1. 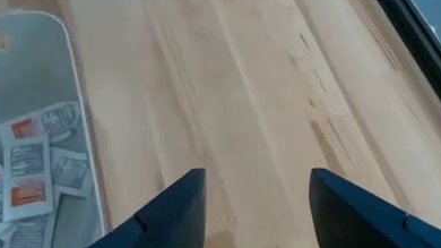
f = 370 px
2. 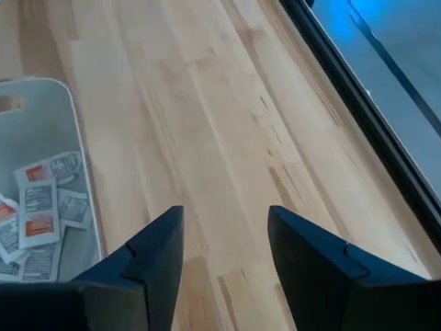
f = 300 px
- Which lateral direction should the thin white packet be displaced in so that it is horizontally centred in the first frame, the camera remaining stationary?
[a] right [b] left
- a
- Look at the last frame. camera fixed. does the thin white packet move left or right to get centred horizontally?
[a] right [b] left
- a
